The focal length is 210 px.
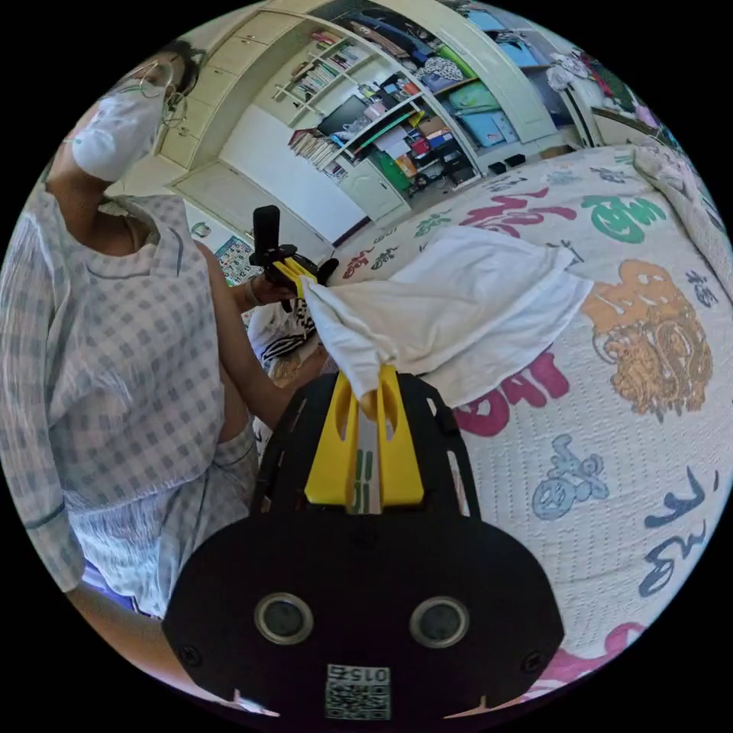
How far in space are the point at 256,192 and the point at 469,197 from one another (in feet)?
9.77

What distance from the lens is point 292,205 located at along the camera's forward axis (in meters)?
2.31

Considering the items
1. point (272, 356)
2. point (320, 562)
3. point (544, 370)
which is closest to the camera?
point (320, 562)

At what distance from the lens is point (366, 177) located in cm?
151.7

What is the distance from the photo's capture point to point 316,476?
6.4cm

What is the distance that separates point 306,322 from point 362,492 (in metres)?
0.48

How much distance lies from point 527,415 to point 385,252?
20.82 inches

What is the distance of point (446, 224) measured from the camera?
0.40 metres

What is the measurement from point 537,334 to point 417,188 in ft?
8.54

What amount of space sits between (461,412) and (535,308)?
0.14m

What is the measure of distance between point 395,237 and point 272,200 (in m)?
2.84

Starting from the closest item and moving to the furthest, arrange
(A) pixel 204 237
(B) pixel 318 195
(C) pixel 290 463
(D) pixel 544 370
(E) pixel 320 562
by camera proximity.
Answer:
1. (E) pixel 320 562
2. (C) pixel 290 463
3. (D) pixel 544 370
4. (A) pixel 204 237
5. (B) pixel 318 195

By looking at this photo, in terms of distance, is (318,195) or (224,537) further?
(318,195)

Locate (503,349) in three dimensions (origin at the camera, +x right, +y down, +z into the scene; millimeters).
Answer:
(146, -23, 199)

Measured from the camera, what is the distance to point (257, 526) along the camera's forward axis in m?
0.04

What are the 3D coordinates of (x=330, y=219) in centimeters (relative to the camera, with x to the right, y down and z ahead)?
(-46.0, -206.4, 249.5)

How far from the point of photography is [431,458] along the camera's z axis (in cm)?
6.9

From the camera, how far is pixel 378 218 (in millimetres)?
1921

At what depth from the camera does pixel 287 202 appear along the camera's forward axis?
2.28 meters

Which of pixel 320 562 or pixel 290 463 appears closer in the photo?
pixel 320 562

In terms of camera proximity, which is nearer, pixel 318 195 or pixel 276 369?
pixel 276 369

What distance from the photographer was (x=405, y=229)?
0.54 m

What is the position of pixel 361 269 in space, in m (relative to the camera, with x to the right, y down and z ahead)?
(-0.009, -0.287, 0.573)
